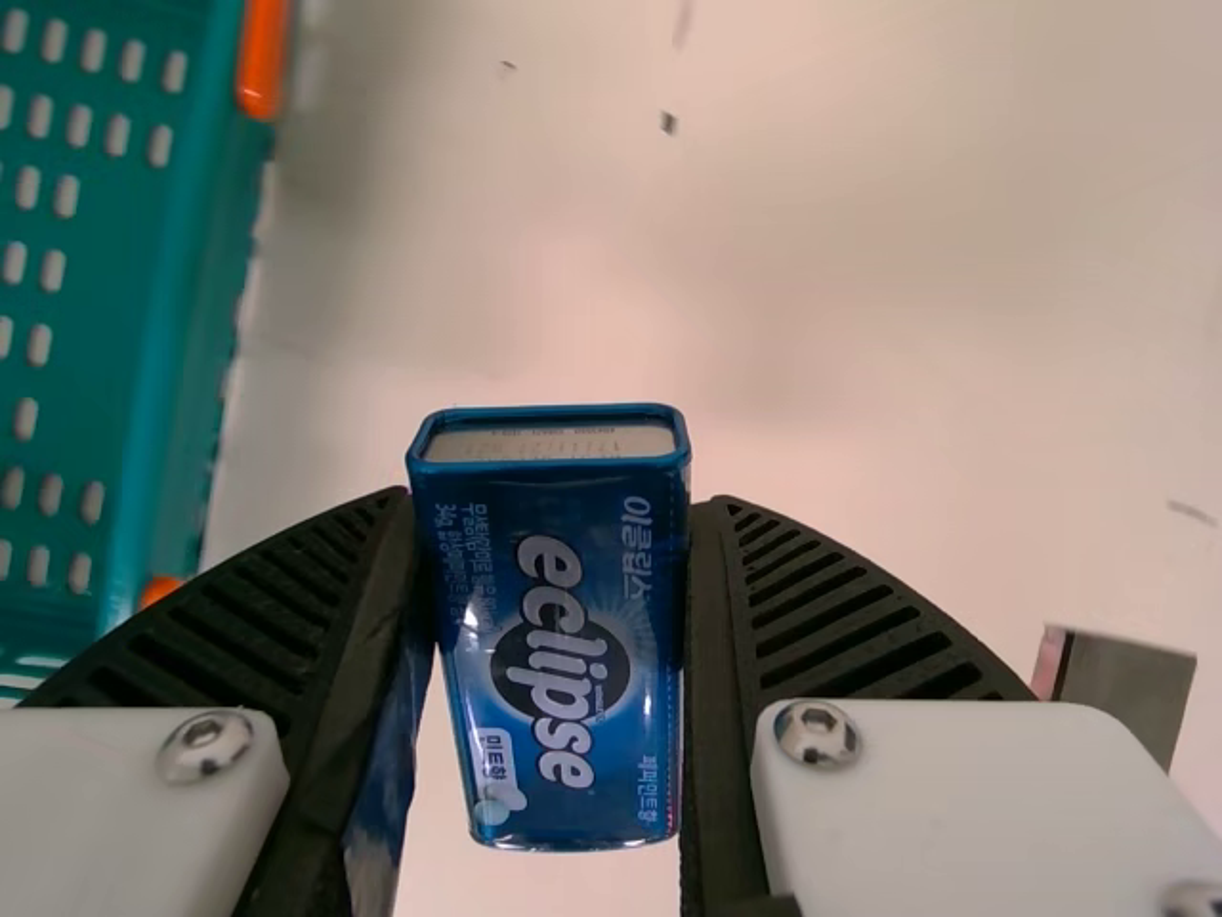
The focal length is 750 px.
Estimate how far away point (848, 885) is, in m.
0.06
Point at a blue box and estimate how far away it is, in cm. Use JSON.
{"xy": [548, 507], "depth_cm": 10.6}
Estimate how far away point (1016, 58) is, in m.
0.28
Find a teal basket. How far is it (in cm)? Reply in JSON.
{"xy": [134, 157], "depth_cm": 24.0}
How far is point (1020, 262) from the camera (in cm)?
28.1
